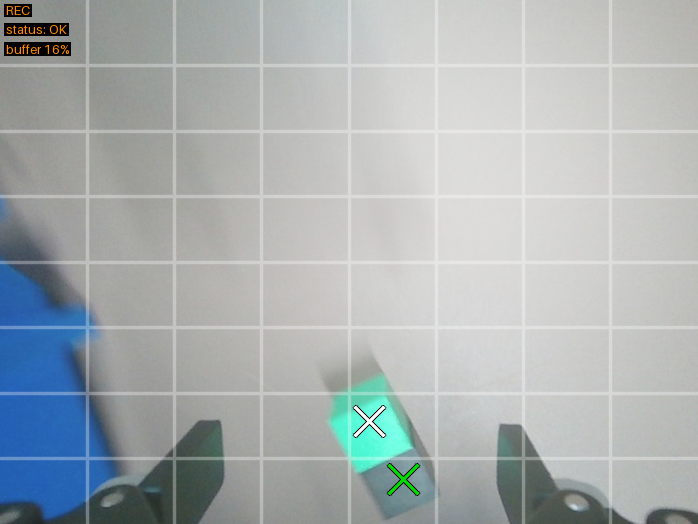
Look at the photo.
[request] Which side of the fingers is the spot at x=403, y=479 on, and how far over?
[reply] 18 mm to the right
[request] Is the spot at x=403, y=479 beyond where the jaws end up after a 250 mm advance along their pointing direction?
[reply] No
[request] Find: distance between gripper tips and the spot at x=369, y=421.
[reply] 95 mm
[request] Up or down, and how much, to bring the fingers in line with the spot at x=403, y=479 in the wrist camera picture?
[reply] 70 mm down
